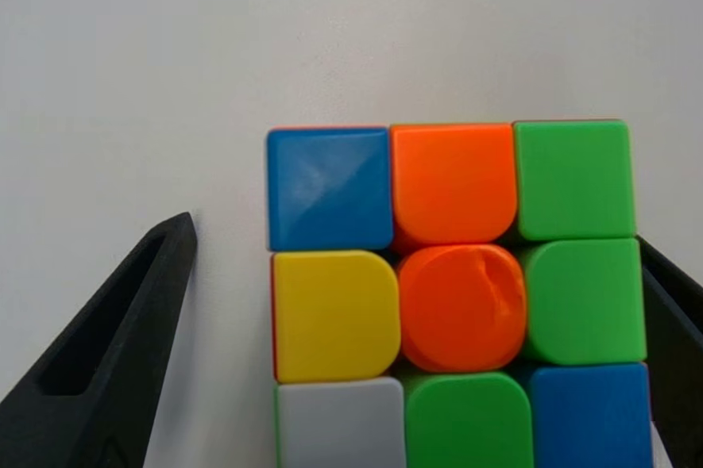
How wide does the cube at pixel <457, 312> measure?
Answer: 2 centimeters
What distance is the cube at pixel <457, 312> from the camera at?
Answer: 7 centimeters
